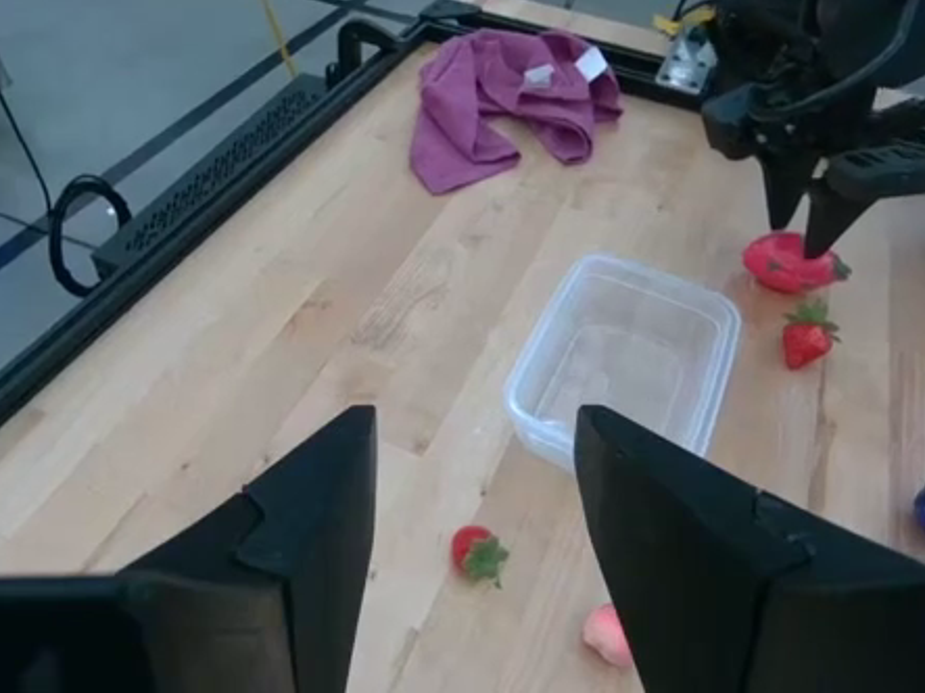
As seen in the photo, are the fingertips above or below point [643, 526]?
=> above
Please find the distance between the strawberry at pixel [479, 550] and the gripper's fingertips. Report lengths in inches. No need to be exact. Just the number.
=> 11
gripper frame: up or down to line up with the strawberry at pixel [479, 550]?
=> down
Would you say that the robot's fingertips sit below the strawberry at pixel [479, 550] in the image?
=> no
